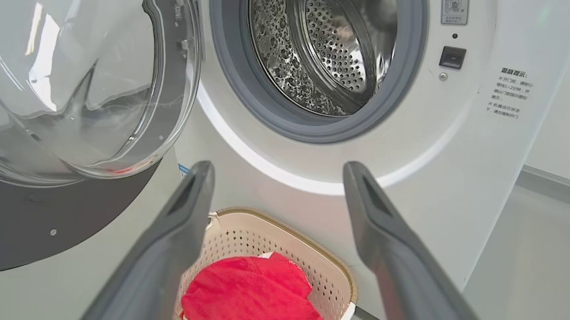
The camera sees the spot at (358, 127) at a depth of 425 mm.
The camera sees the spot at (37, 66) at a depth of 246 mm.
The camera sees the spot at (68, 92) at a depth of 269 mm.
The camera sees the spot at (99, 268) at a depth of 621 mm.
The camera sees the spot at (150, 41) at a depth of 329 mm.
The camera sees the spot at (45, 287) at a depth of 578 mm.
